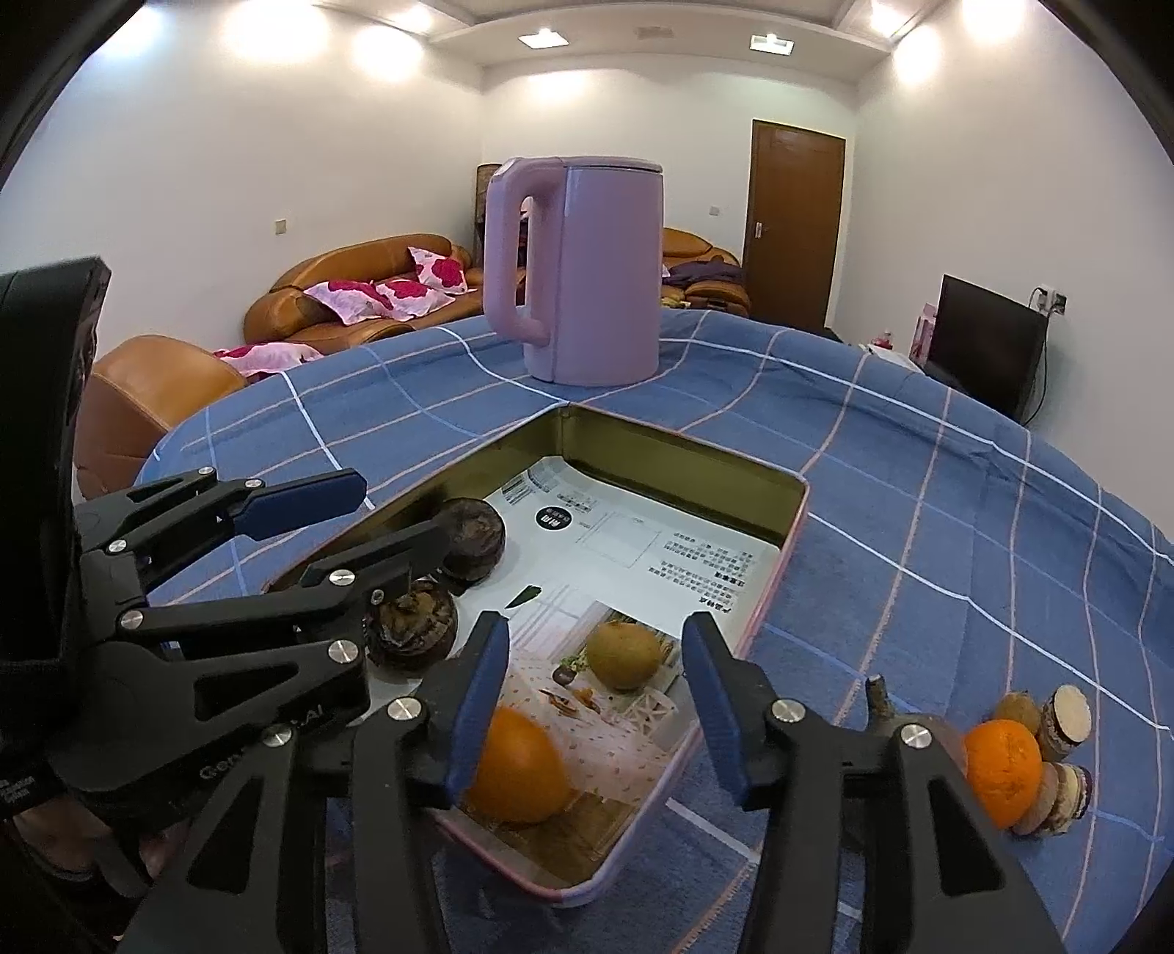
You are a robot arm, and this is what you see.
- Let's figure out how wide the tan round fruit is.
A. 4.0 centimetres
B. 5.8 centimetres
C. 2.7 centimetres
- C.
- Give me the depth of the tan round fruit.
A. 104.5 centimetres
B. 29.2 centimetres
C. 15.4 centimetres
D. 55.2 centimetres
- C.
- Calculate the distance from the blurred orange near (518, 771) to the tall lilac kettle near (588, 272).
A. 36.6 centimetres
B. 23.0 centimetres
- A.
